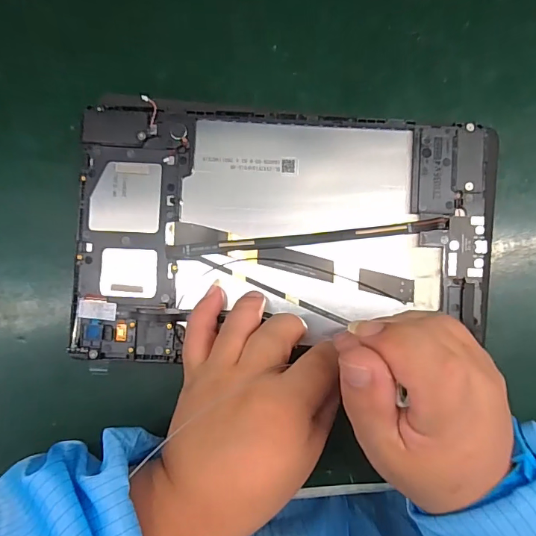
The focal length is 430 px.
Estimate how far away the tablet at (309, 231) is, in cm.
25.5
